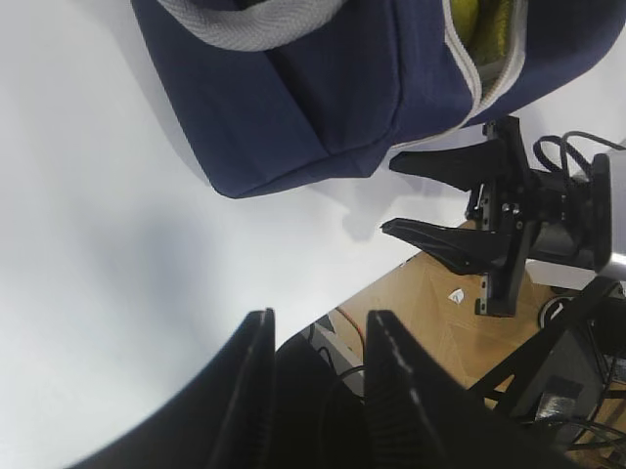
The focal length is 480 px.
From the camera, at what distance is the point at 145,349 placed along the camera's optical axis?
31.8 centimetres

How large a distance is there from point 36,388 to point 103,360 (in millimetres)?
38

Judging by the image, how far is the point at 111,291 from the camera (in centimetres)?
30.6

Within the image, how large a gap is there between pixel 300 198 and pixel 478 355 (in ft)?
3.657

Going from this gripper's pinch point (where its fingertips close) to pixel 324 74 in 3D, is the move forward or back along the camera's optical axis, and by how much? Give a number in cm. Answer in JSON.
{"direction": "forward", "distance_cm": 6.8}

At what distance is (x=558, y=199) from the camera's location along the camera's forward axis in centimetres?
29.1

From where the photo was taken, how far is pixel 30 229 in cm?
28.4

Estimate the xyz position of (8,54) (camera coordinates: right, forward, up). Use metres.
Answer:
(-0.173, 0.275, 0.093)

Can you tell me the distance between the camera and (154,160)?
31.6 cm

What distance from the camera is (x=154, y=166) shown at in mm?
316

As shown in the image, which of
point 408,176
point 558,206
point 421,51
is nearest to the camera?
point 421,51

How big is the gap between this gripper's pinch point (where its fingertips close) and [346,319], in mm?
983

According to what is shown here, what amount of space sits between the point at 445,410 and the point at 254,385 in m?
0.033

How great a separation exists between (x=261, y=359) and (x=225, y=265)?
255mm

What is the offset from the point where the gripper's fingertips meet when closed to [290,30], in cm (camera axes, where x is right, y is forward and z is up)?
(-1.0, 5.4, 10.0)

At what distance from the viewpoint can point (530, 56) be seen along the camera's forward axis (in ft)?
0.764

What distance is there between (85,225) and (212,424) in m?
0.260

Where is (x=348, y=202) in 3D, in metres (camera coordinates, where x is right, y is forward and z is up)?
(0.029, 0.395, 0.013)

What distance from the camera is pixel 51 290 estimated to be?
0.950 ft

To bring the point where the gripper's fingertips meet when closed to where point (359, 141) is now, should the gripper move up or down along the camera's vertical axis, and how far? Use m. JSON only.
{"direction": "up", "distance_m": 0.063}

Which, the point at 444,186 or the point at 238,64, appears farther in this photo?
the point at 444,186

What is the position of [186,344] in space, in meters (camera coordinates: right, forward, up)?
(-0.087, 0.331, -0.086)

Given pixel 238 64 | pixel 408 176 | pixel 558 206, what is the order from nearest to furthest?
1. pixel 238 64
2. pixel 558 206
3. pixel 408 176

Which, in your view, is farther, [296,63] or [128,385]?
[128,385]

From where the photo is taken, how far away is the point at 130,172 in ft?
1.015

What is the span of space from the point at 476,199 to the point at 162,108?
0.723ft
